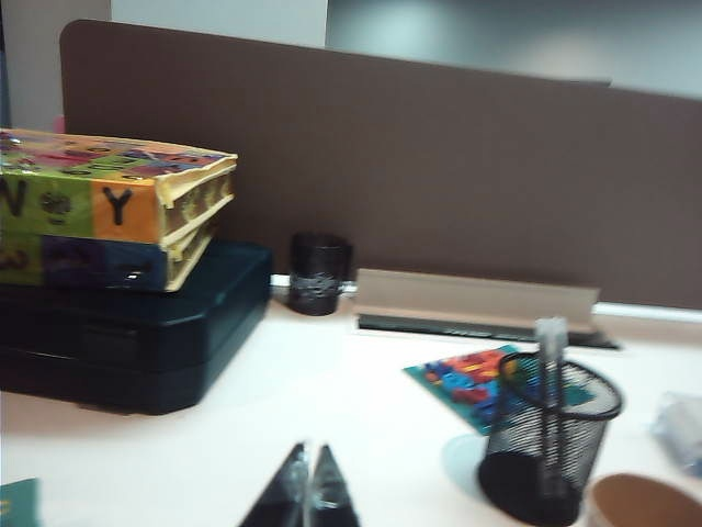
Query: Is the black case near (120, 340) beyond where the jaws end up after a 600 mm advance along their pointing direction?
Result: No.
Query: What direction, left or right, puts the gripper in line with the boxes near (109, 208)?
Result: Left.
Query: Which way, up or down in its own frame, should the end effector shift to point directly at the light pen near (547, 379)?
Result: Down.
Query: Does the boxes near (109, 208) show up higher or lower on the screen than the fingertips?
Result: Higher.
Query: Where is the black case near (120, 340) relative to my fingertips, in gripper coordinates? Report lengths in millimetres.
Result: Left by 191 mm / down by 175 mm / forward by 264 mm.
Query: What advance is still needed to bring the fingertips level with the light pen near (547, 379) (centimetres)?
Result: About 24.0 cm.
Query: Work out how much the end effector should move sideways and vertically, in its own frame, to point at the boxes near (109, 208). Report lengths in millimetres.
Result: Left by 200 mm / down by 79 mm.
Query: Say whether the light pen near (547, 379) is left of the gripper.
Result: No.
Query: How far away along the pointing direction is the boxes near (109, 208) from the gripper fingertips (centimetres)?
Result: About 31.6 cm.
